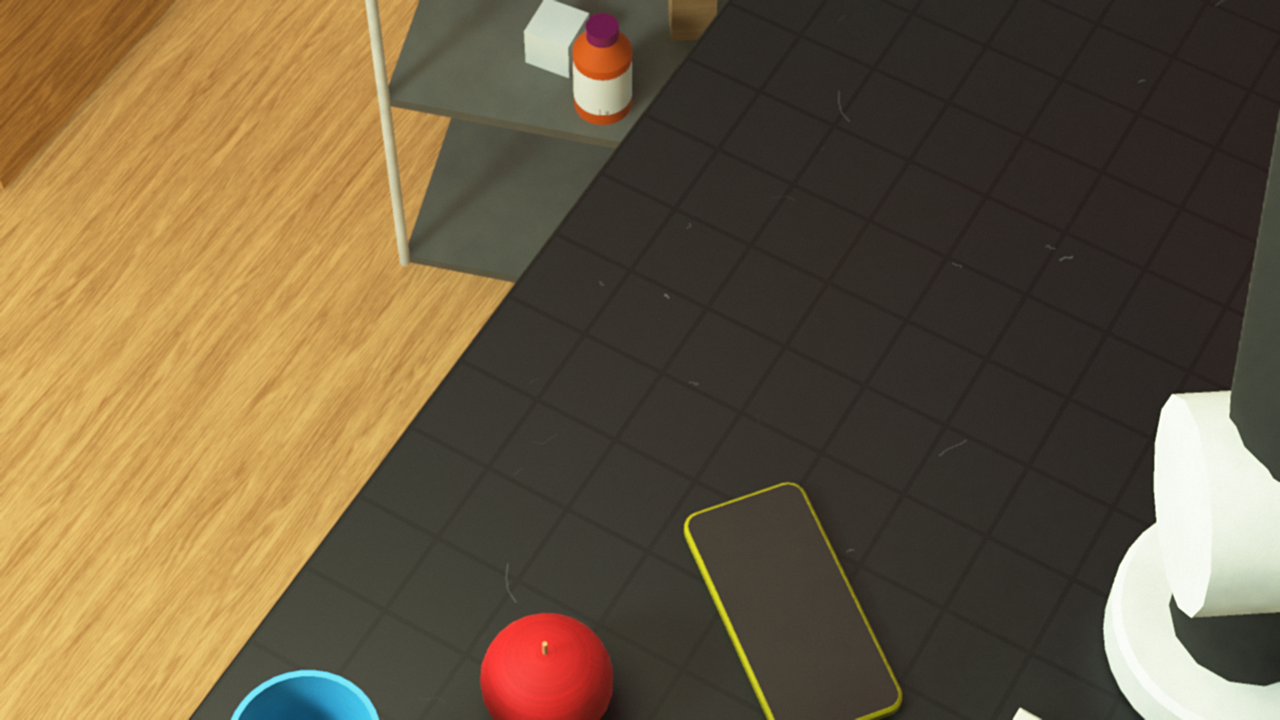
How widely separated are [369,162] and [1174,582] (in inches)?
61.14

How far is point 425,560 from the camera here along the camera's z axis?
1.40m

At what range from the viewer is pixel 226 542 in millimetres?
2435

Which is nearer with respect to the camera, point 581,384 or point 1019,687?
point 1019,687

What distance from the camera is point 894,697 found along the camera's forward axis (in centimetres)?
134.7

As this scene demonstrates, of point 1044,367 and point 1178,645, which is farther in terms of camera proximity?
point 1044,367

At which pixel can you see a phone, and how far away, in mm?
(791, 609), 1374 mm

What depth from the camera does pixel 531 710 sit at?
4.245 ft

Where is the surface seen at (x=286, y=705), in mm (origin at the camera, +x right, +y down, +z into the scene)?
(-176, 172, 1270)

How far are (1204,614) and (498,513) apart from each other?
399 millimetres

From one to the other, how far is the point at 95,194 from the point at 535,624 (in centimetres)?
146.9

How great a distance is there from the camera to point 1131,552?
1.37 meters

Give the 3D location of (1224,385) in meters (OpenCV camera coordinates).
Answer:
(0.334, 0.015, 1.461)

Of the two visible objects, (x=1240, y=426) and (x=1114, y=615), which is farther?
(x=1114, y=615)

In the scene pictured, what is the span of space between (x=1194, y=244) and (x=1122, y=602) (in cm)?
26.8

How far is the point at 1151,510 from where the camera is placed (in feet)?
4.65

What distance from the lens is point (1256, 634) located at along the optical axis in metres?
1.27

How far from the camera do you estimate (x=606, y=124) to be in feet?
7.77
